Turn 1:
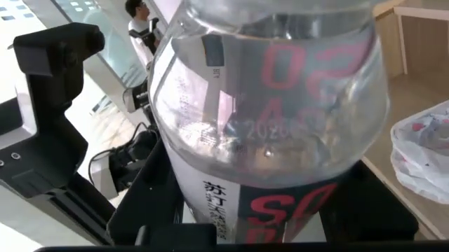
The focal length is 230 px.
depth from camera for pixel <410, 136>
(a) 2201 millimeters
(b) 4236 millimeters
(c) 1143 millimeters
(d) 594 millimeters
(d)
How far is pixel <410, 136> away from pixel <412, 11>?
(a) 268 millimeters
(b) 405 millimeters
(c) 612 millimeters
(b)
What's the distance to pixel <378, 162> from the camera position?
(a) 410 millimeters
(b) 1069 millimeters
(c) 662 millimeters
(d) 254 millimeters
(c)
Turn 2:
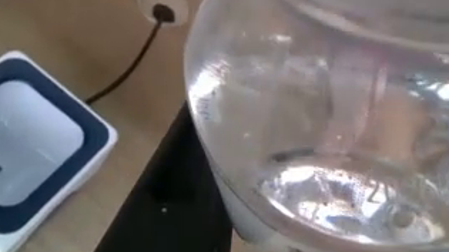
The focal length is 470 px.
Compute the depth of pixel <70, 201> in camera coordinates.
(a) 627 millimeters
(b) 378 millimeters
(b)
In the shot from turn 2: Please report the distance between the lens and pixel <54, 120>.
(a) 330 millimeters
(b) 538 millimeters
(a)
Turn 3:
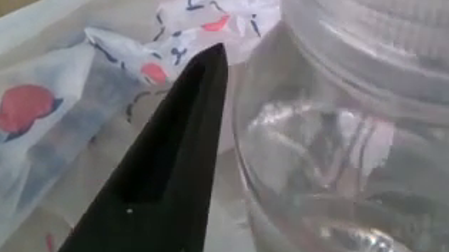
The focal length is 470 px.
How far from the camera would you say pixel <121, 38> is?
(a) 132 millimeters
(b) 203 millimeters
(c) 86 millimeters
(b)
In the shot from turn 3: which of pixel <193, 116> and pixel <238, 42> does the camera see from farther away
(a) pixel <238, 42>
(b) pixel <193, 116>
(a)
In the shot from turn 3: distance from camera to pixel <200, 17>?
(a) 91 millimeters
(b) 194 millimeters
(b)
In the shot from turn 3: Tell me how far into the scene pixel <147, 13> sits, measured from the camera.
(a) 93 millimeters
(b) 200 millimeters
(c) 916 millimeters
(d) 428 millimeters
(b)
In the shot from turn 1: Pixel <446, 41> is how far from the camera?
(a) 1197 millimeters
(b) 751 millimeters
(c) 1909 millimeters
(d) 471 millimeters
(b)
